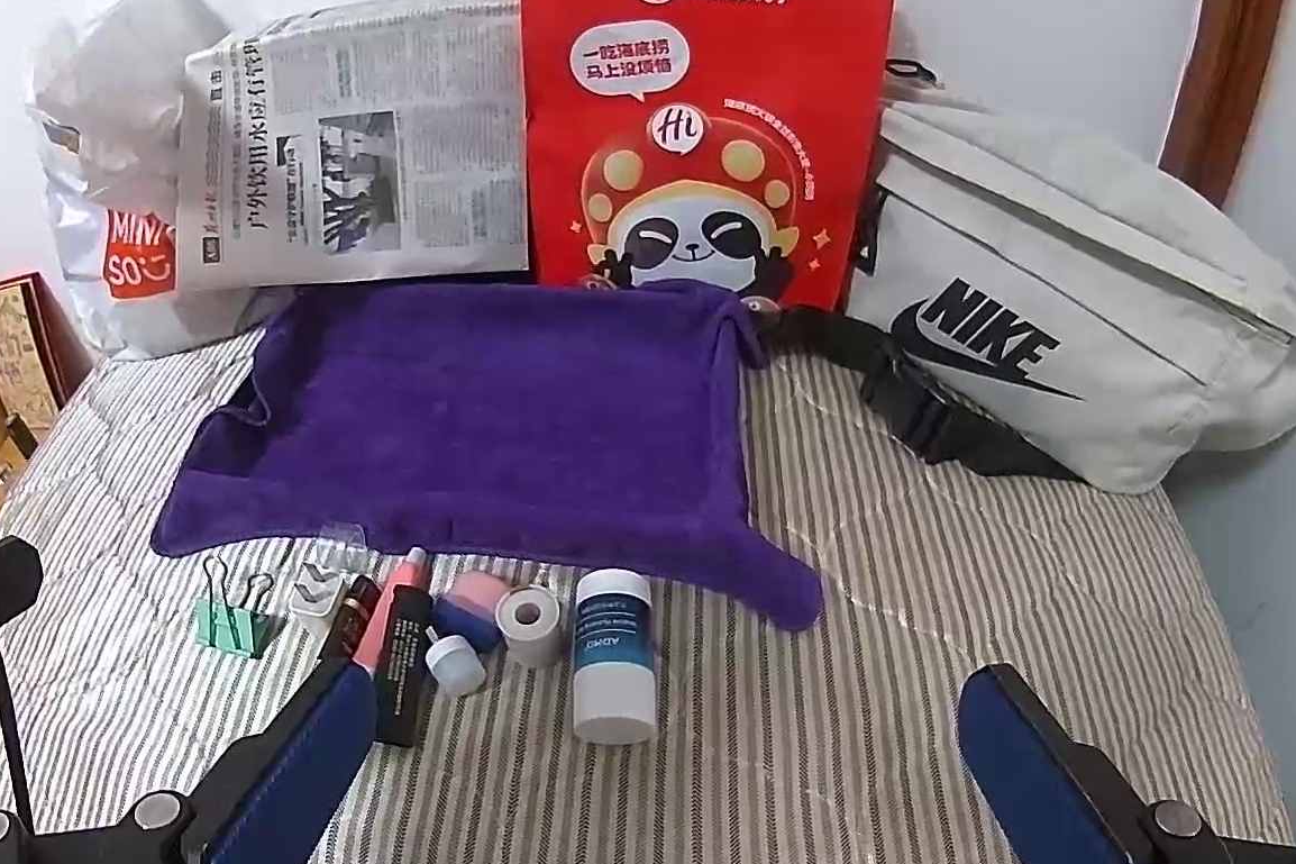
**Question:** What are the camera-frame x, y, z coordinates of the white bottle, in m? The axes are x right, y down, z forward.
**Answer:** (-0.025, 0.062, 0.303)

**Question:** Tell me the coordinates of the tape roll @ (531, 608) in the camera's frame of reference, where the axes are x right, y down, z forward, in m.
**Answer:** (-0.063, 0.065, 0.312)

**Question:** Compute the position of the green binder clip relative to the camera in m. Axis convention: x right, y down, z forward.
**Answer:** (-0.232, 0.082, 0.303)

